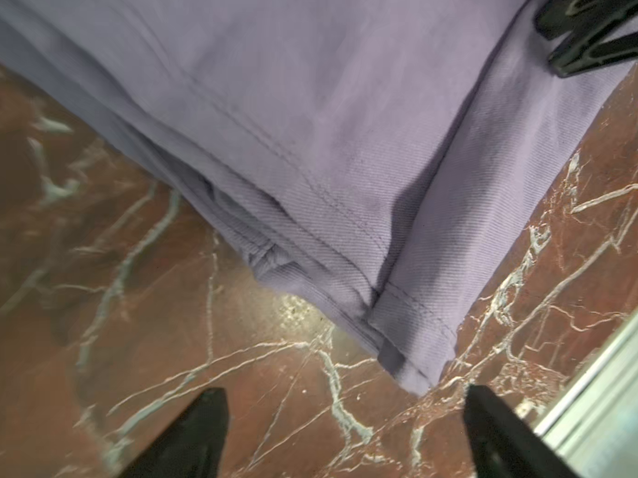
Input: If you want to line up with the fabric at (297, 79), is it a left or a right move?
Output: left
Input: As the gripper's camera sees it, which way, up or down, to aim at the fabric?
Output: up
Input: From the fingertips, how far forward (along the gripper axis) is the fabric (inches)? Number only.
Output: 2.8
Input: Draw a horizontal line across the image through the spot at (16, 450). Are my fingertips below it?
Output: no
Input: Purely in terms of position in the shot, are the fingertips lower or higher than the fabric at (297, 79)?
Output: lower
